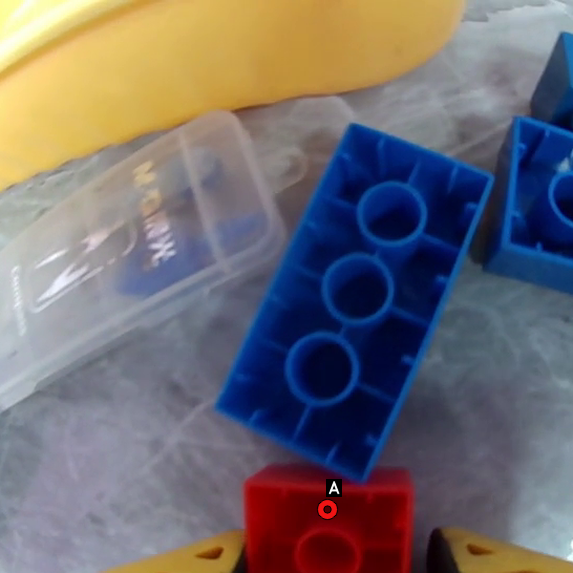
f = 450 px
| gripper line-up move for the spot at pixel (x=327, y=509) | 1 cm left and 2 cm up |
